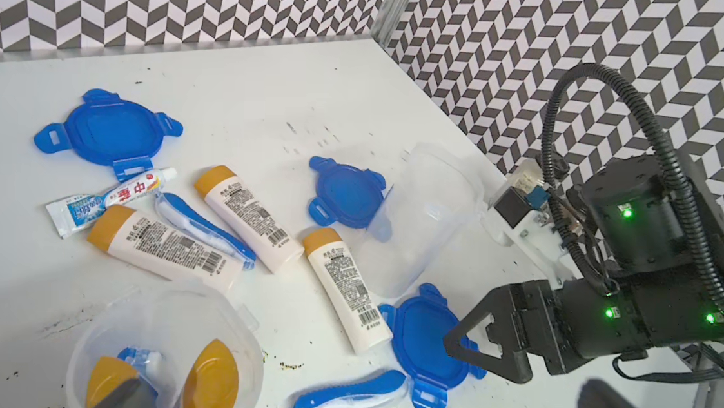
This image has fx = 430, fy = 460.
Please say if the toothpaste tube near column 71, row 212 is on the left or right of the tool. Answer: Left.
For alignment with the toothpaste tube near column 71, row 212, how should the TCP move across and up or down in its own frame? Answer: It's 9.0 inches to the left and 4.8 inches down in the gripper's frame.
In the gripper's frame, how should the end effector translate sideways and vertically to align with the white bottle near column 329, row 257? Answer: To line the gripper up with the white bottle near column 329, row 257 in its own frame, it should move 0.6 inches to the left and 7.6 inches down.
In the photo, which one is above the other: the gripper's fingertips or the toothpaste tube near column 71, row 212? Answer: The toothpaste tube near column 71, row 212 appears above the gripper's fingertips in the photo.
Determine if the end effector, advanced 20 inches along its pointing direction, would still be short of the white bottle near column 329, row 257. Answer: no
